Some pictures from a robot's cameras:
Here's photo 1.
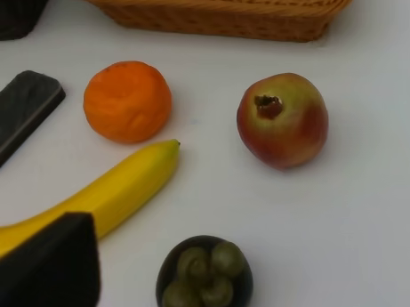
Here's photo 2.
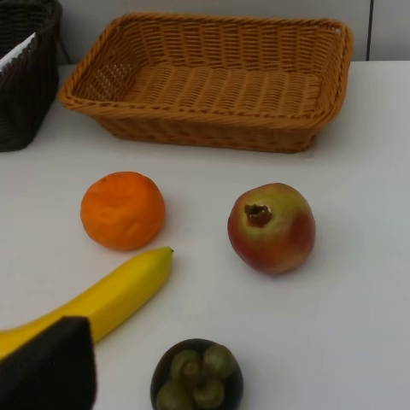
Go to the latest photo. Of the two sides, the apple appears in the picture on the right.
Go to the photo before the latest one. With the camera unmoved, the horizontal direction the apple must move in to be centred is left.
